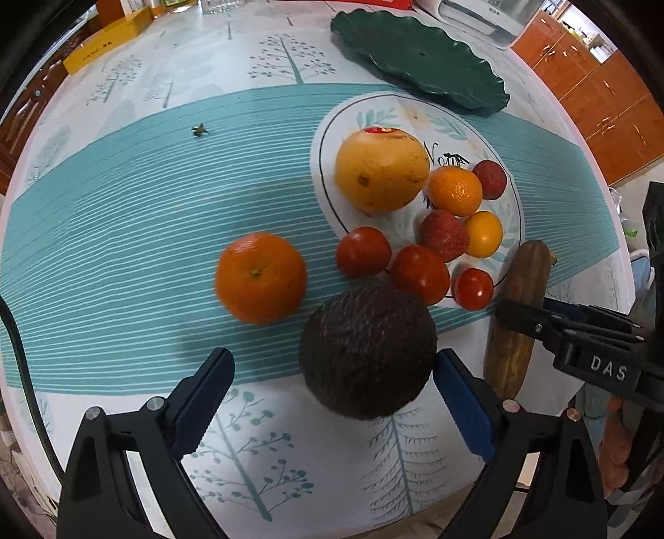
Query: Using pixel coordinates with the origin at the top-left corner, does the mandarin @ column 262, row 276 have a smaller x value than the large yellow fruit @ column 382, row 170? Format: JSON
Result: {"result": "yes"}
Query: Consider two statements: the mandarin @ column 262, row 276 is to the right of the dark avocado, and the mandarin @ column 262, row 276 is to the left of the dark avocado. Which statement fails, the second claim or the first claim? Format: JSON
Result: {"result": "the first claim"}
